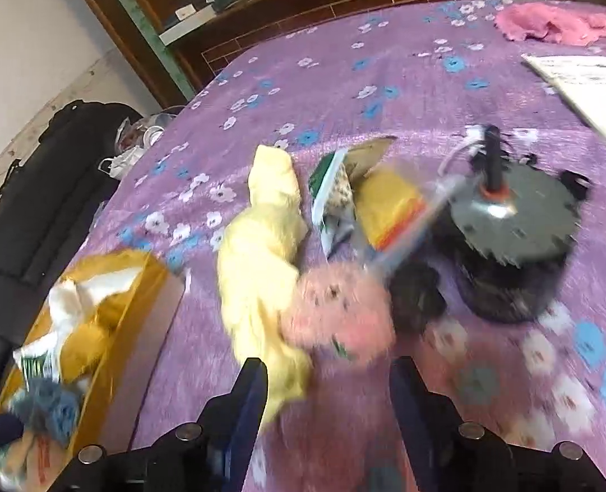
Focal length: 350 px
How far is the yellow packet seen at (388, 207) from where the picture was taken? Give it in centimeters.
14.5 cm
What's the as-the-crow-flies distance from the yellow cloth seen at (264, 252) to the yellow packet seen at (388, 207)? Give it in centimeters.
7.0 cm
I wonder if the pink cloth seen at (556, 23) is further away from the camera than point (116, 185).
Nope
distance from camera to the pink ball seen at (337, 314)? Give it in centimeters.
15.3 cm
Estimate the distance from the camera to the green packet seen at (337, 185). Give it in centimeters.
16.2 cm
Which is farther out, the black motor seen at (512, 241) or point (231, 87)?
Point (231, 87)
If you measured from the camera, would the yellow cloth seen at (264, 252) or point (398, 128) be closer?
The yellow cloth seen at (264, 252)
